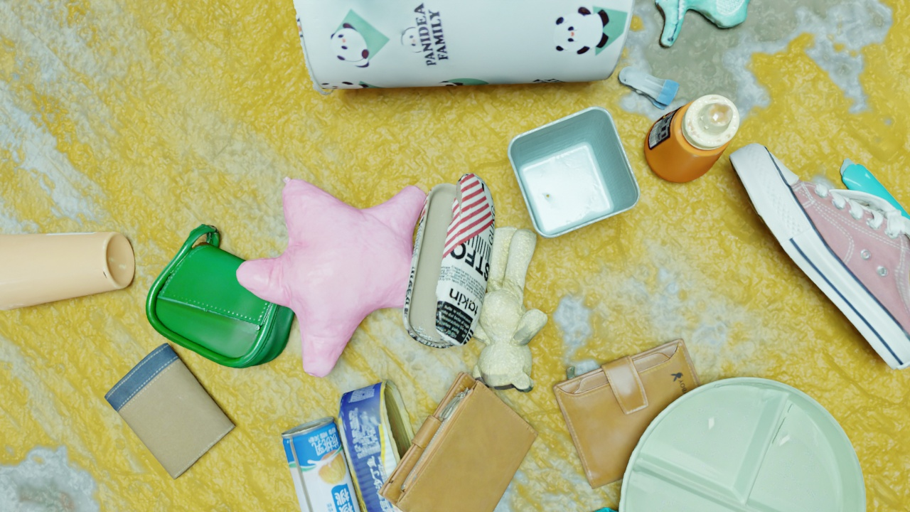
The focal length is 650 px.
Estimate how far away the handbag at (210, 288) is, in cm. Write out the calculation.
Edges: (176, 253), (274, 359)
Real size ≈ 14.3 cm
Size in the image = √((274 - 176)² + (359 - 253)²) = 144 px
Depth = focal length · real size / size in the image = 650 · 14.3 / 144 = 64.5 cm
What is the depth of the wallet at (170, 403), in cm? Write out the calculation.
Edges: (132, 368), (204, 454)
Real size ≈ 11.4 cm
Size in the image = √((204 - 132)² + (454 - 368)²) = 112 px
Depth = focal length · real size / size in the image = 650 · 11.4 / 112 = 66.2 cm
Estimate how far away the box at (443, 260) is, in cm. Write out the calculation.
Edges: (464, 174), (437, 348)
Real size ≈ 16.3 cm
Size in the image = √((464 - 437)² + (348 - 174)²) = 176 px
Depth = focal length · real size / size in the image = 650 · 16.3 / 176 = 60.2 cm
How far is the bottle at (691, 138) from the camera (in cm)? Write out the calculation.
Edges: (646, 160), (739, 114)
Real size ≈ 8.8 cm
Size in the image = √((739 - 646)² + (160 - 114)²) = 104 px
Depth = focal length · real size / size in the image = 650 · 8.8 / 104 = 55.0 cm
